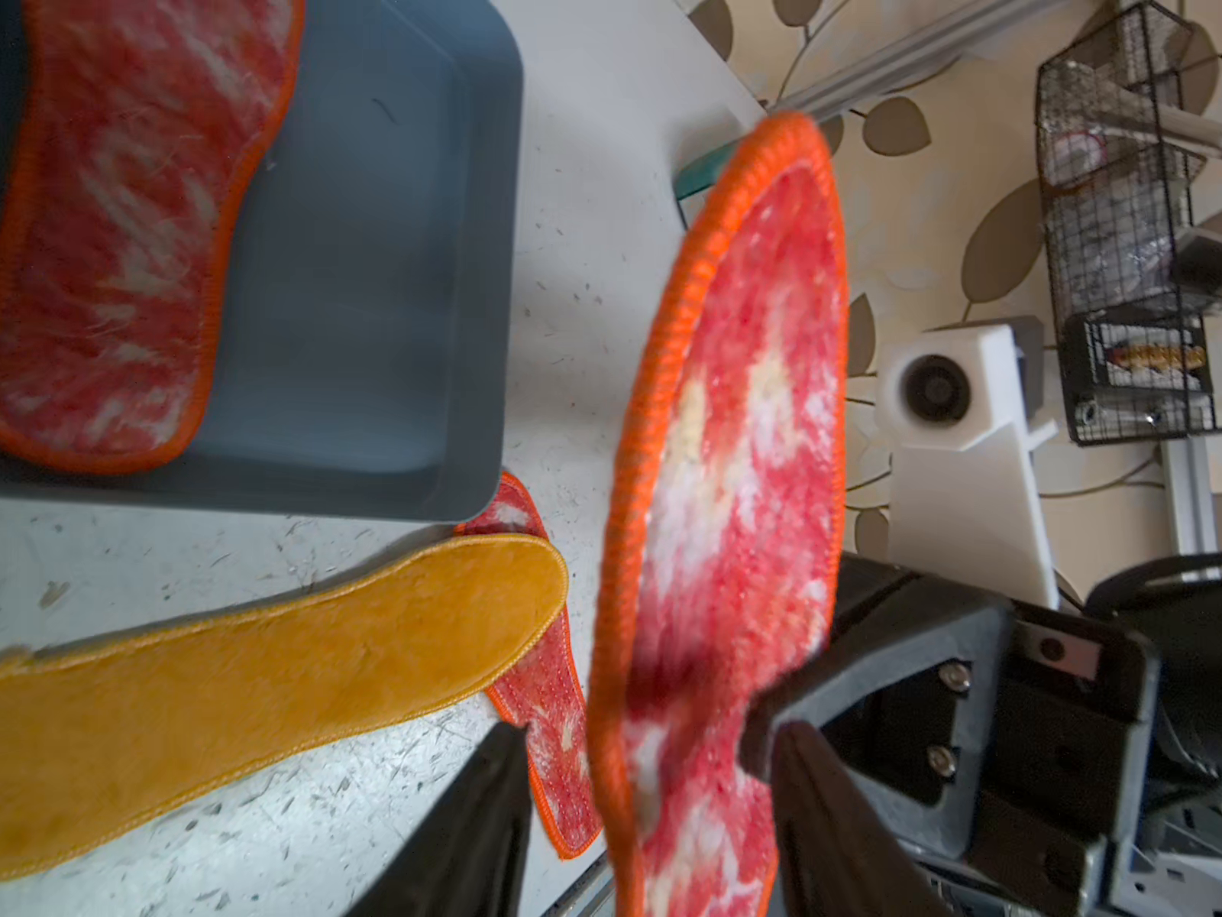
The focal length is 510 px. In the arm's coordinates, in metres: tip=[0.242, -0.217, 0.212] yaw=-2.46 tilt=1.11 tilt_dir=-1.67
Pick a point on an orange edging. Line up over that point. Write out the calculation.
Orange edging: pixel (786, 144)
Going straight down, the gripper lands at: (654, 745)
Gap right in the picture ≈ -0.013 m (measured parallel to the ground, though from here the point appears right of the landing spot)
Gap up in the picture ≈ 0.094 m
Picture right, in the arm's axes = (cos(yaw), sin(yaw)) = (cos(-2.46), sin(-2.46)) = (-0.777, -0.630)
Picture up, in the arm's axes = (-sin(yaw), cos(yaw)) = (0.630, -0.777)
Move = gap right × picture right + gap up × picture up = -0.013 × (-0.777, -0.630) + 0.094 × (0.630, -0.777) = (0.069, -0.065) m
Target = tip + move = (0.242, -0.217) + (0.069, -0.065) = (0.311, -0.282) m
Length of the move = √(0.069² + (-0.065)²) = 0.095 m
Lined up to begin with (within 0.02 m)? 0.095 ≥ 0.02, so no
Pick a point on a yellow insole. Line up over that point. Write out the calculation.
Yellow insole: pixel (83, 740)
Going straight down, the gripper lands at: (654, 745)
Gap right in the picture ≈ -0.044 m
Gap up in the picture ≈ -0.019 m
Picture right, in the arm's axes = (cos(yaw), sin(yaw)) = (cos(-2.46), sin(-2.46)) = (-0.777, -0.630)
Picture up, in the arm's axes = (-sin(yaw), cos(yaw)) = (0.630, -0.777)
Move = gap right × picture right + gap up × picture up = -0.044 × (-0.777, -0.630) + (-0.019) × (0.630, -0.777) = (0.022, 0.042) m
Target = tip + move = (0.242, -0.217) + (0.022, 0.042) = (0.264, -0.175) m
Length of the move = √(0.022² + 0.042²) = 0.047 m
Lined up to begin with (within 0.02 m)? 0.047 ≥ 0.02, so no
